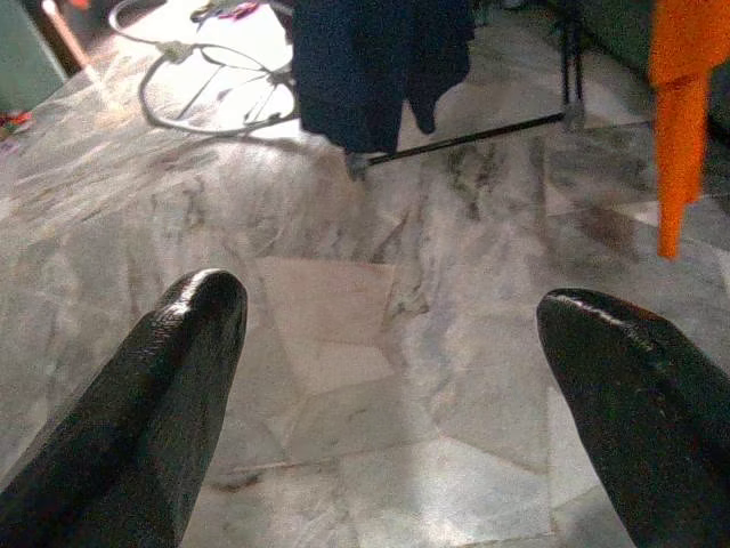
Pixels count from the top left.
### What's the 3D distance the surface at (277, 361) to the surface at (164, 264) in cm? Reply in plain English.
I'd say 41.4 cm.

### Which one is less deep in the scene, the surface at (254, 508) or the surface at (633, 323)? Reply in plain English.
The surface at (633, 323) is nearer.

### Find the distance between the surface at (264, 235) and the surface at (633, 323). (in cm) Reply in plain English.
It comes to 104.5 cm.

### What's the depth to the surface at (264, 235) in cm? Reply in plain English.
107.5 cm, roughly.

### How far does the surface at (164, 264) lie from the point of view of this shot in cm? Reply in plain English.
Roughly 106.6 cm.

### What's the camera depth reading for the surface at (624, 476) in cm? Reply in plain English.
Depth: 7.4 cm.

